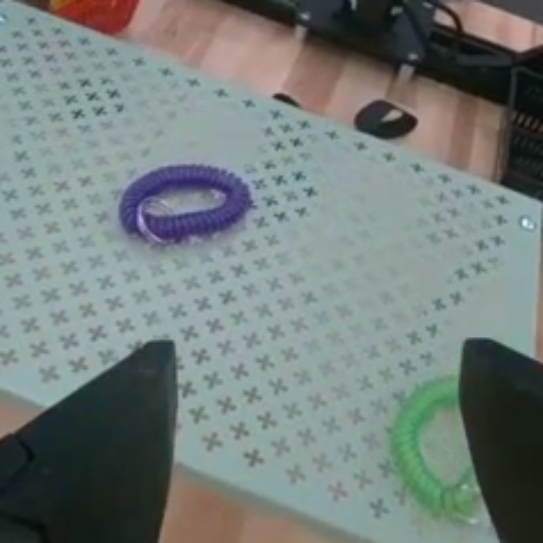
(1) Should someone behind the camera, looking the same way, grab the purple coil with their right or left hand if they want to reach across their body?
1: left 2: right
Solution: 2
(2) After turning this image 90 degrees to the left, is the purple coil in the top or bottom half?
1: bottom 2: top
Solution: 1
